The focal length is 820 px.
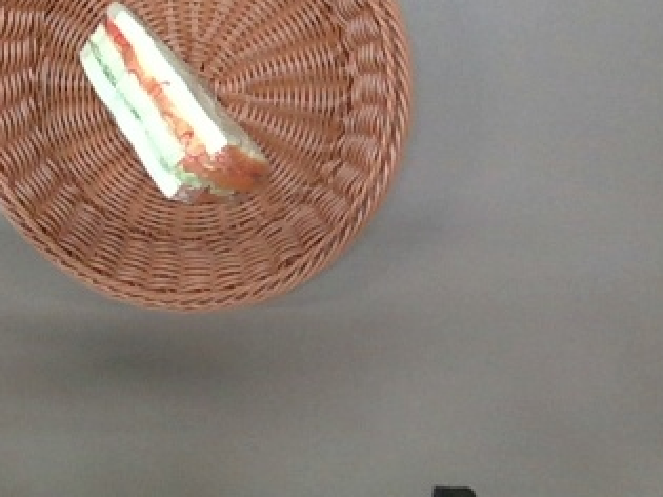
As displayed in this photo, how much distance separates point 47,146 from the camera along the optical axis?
563mm

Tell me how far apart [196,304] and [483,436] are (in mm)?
260

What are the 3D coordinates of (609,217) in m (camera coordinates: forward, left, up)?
(0.619, -0.202, 0.023)

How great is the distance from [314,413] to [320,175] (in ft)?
0.634

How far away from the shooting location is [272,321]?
62.2 centimetres

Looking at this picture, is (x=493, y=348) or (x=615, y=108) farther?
(x=493, y=348)

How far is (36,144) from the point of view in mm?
558

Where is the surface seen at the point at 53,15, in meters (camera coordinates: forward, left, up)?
(0.540, 0.190, 0.159)

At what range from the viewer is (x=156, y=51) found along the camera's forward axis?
1.621 feet

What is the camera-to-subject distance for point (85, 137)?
565mm

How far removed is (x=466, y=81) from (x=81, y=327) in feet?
1.112

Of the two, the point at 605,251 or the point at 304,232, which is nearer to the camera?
the point at 304,232

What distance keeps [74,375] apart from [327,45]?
1.037ft

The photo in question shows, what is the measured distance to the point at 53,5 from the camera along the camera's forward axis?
0.538 m

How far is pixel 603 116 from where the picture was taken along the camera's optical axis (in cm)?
59.8

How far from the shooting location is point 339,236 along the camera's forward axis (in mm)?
557

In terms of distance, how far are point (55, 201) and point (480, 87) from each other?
0.311 m

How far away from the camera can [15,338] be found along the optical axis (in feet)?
2.008

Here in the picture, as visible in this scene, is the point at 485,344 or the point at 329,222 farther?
the point at 485,344

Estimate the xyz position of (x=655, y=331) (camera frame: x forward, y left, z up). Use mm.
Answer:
(645, -245, -63)

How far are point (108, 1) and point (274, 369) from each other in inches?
11.71
